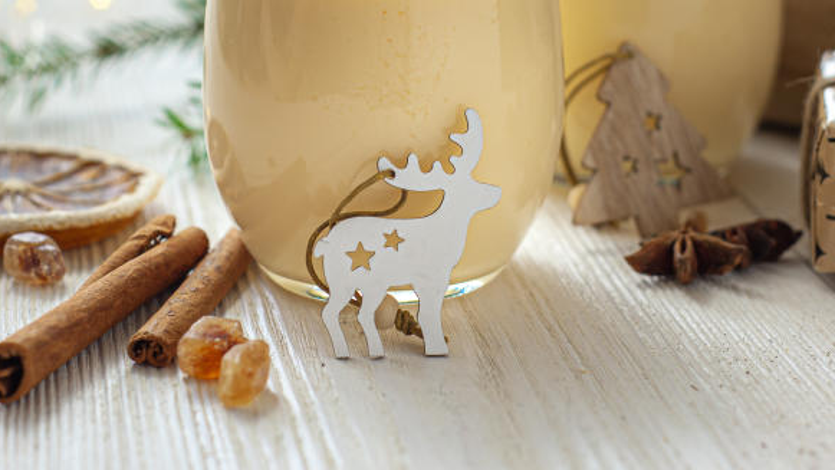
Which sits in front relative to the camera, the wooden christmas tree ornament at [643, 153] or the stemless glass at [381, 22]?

the stemless glass

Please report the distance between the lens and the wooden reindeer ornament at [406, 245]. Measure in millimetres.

approximately 451 mm

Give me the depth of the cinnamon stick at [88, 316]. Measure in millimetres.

approximately 453 mm

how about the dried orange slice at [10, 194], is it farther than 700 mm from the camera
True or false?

false

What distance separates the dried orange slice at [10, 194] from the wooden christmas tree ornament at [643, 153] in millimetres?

approximately 156 mm

